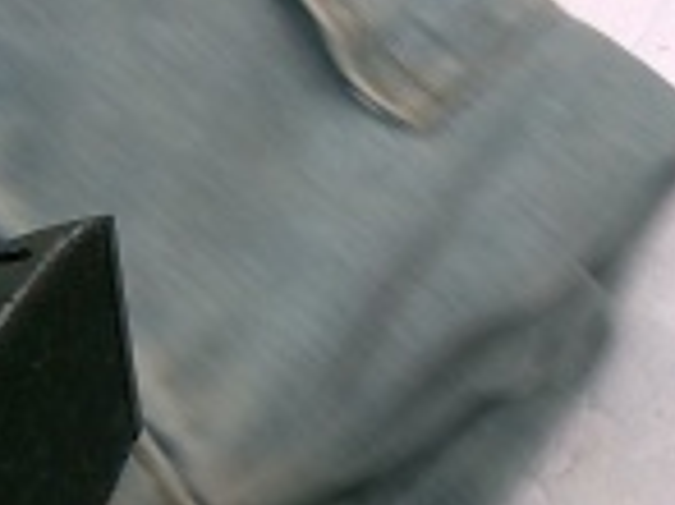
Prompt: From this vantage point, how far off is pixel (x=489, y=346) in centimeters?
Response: Estimated at 19.5 centimetres.

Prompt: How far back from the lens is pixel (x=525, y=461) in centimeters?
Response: About 18.8 centimetres.

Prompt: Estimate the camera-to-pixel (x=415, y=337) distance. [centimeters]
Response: It's about 18.9 centimetres away.

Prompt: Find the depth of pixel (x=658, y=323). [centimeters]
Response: About 19.8 centimetres from the camera.

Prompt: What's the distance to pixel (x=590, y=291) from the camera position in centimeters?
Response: I'd estimate 20.5 centimetres.

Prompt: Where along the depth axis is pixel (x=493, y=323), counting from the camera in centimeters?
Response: Looks like 19.2 centimetres.

